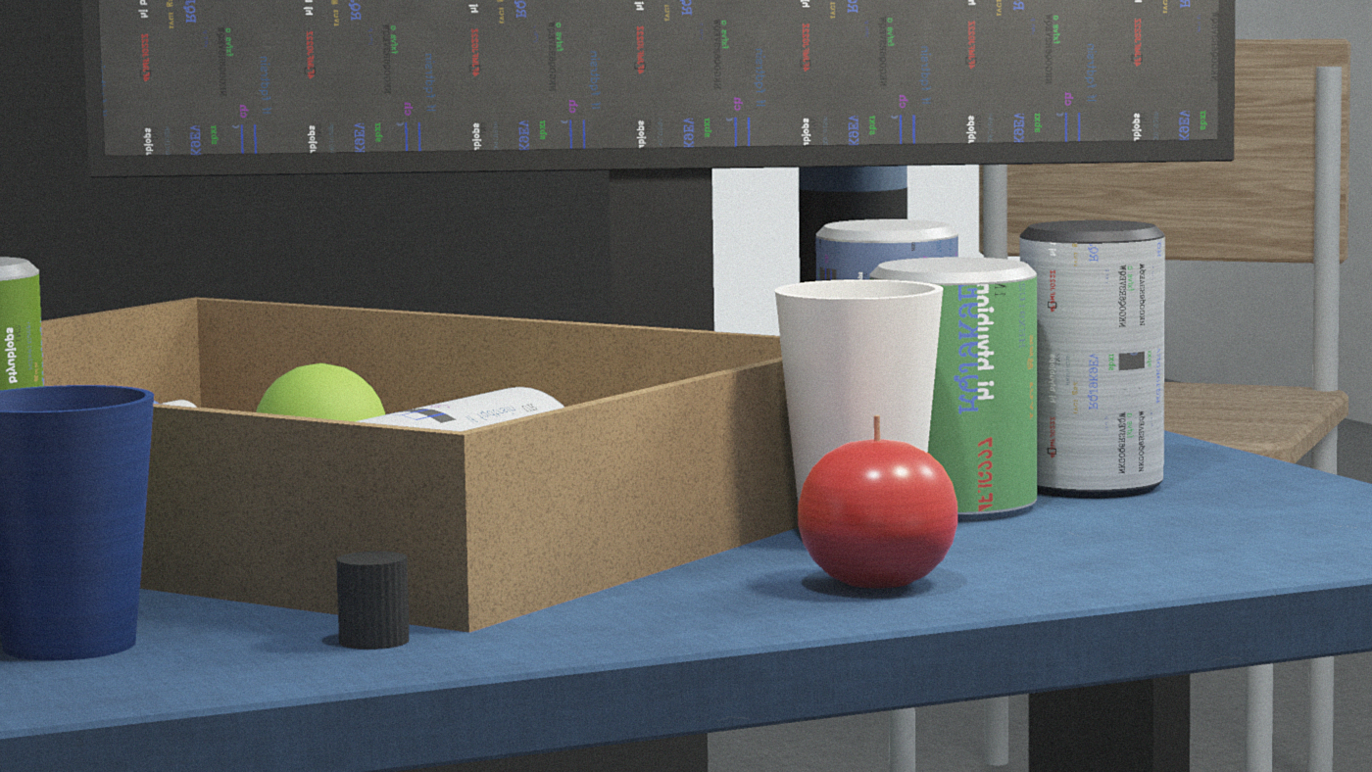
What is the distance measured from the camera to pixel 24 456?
3.700 feet

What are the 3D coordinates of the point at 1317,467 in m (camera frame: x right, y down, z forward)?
(0.708, 0.092, 3.539)

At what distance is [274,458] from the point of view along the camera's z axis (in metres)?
1.224

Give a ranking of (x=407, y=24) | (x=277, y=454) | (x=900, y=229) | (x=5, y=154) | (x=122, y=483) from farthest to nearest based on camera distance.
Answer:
1. (x=5, y=154)
2. (x=407, y=24)
3. (x=900, y=229)
4. (x=277, y=454)
5. (x=122, y=483)

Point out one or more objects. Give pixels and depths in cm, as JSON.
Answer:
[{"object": "cup", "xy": [72, 518], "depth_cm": 113.5}, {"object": "cap", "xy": [372, 600], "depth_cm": 115.4}]

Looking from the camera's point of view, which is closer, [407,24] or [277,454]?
[277,454]

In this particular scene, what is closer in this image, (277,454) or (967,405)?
(277,454)

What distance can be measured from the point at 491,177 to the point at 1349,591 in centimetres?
99.4

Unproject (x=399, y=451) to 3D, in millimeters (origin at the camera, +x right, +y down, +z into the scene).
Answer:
(-108, 25, 1190)

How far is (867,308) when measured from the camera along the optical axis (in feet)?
4.254

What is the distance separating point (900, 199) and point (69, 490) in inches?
29.72

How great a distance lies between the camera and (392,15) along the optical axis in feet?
5.457

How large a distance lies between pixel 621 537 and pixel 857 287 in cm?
17.4

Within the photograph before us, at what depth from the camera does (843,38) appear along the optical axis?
5.452 feet

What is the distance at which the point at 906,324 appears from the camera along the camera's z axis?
130.4 cm

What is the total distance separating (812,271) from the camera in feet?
5.883

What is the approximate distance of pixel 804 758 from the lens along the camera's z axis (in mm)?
3767

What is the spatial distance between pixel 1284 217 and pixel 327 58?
2.046m
